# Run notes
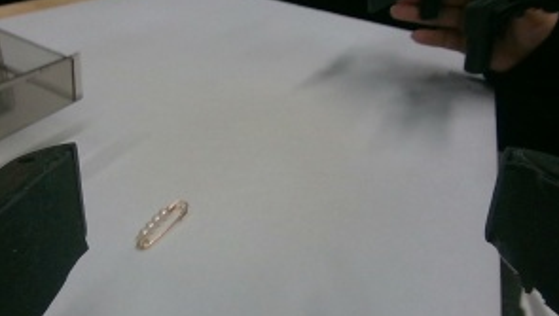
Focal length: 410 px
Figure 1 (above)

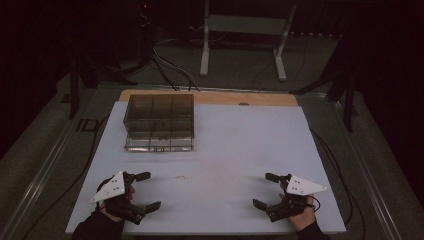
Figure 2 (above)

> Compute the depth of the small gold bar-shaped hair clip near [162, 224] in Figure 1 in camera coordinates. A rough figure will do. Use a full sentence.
The image puts the small gold bar-shaped hair clip near [162, 224] in Figure 1 at a depth of 0.22 metres.
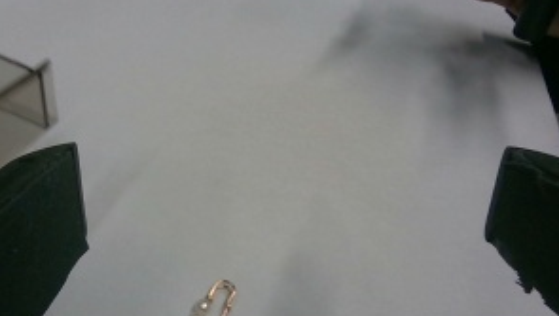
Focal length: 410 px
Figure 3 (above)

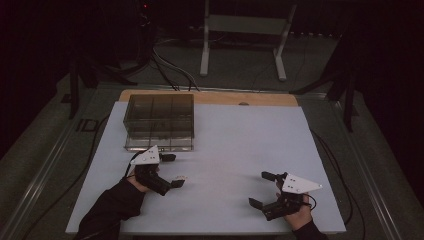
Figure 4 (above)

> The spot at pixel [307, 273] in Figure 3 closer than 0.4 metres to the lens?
Yep.
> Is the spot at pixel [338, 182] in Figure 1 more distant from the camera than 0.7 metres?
Nope.
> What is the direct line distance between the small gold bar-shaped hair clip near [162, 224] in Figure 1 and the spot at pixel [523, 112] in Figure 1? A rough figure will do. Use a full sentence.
The small gold bar-shaped hair clip near [162, 224] in Figure 1 and the spot at pixel [523, 112] in Figure 1 sit about 0.39 metres from each other.
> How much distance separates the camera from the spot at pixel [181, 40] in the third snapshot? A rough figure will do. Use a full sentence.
The spot at pixel [181, 40] in the third snapshot is at a depth of 0.29 metres.
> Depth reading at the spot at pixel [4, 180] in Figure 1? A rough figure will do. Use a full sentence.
The distance between the lens and the spot at pixel [4, 180] in Figure 1 is 0.07 metres.
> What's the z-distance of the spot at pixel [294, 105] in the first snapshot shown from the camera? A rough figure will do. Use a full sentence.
The spot at pixel [294, 105] in the first snapshot shown is at a depth of 0.35 metres.
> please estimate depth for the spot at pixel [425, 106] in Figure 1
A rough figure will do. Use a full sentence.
The depth of the spot at pixel [425, 106] in Figure 1 is 0.39 metres.
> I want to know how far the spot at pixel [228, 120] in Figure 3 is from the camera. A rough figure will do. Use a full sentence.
From where the picture was taken, the spot at pixel [228, 120] in Figure 3 is about 0.24 metres away.
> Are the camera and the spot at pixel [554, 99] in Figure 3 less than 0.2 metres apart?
Nope.
